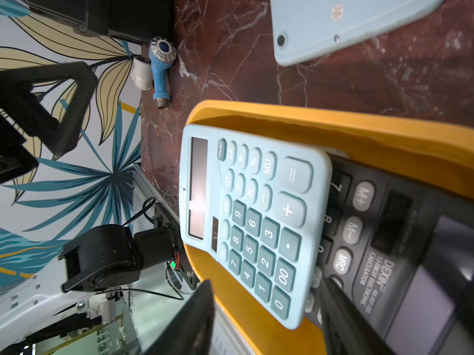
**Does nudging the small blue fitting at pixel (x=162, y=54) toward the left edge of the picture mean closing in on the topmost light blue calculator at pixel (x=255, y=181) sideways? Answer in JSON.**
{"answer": "no"}

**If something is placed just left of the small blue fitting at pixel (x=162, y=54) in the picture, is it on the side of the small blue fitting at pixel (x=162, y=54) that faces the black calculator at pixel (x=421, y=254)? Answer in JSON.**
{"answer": "no"}

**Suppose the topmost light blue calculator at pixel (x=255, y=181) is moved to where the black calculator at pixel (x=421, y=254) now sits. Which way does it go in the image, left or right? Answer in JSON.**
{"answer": "right"}

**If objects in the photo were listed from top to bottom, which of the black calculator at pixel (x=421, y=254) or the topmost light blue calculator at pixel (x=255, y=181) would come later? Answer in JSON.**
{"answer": "the black calculator"}

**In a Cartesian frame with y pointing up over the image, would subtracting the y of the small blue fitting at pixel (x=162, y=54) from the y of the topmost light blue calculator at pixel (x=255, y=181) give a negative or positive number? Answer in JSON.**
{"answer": "negative"}

